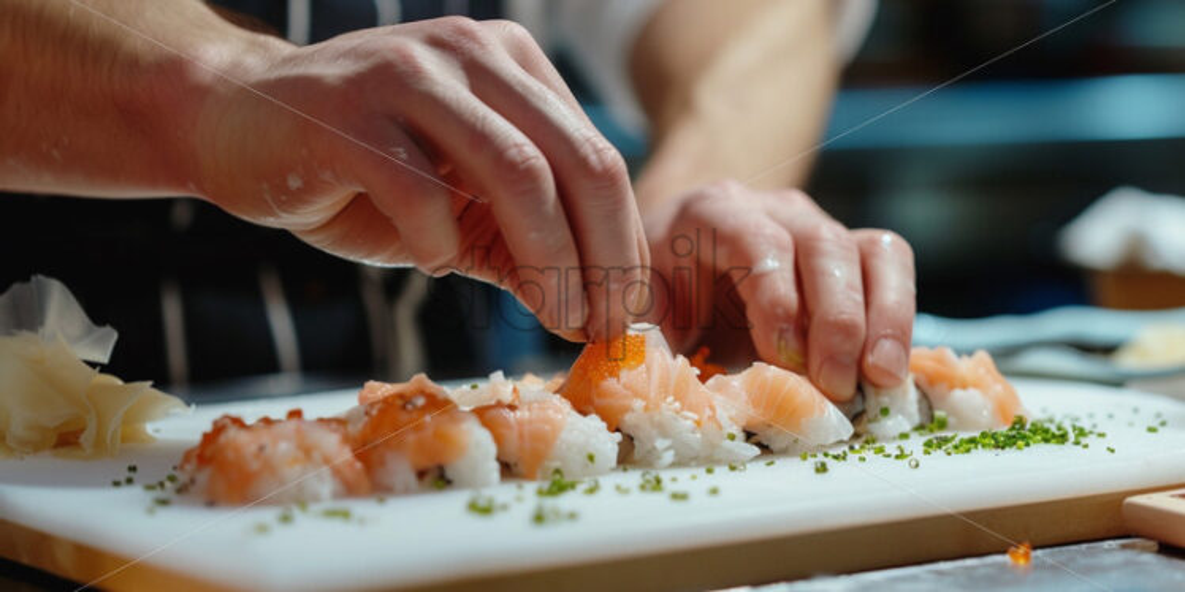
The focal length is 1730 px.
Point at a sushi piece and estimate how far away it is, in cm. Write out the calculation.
Location: (655, 401)
Endpoints: (580, 353), (746, 459)
Size in pixels = sqrt((746 - 580)^2 + (459 - 353)^2) = 197 px
Real size ≈ 4.8 cm
Distance = focal length * real size / size in pixels = 1730 * 4.8 / 197 = 42.2 cm
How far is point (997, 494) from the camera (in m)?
0.39
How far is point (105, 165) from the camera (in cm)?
45.4
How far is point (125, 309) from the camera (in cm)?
58.5
